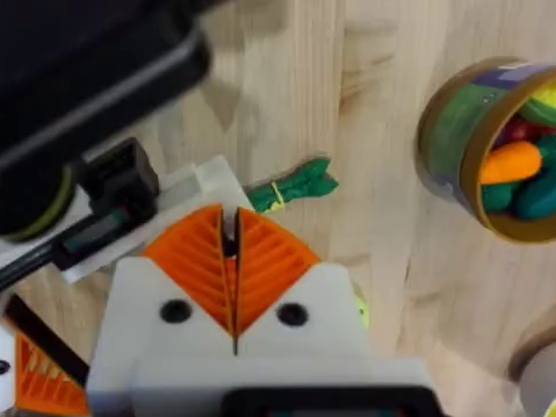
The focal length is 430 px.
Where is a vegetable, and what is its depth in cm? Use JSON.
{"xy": [513, 163], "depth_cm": 31.8}
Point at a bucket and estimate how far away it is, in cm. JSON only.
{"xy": [475, 103], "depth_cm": 32.7}
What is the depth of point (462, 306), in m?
0.488
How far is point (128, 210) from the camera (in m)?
0.173
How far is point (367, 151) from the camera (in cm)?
39.3
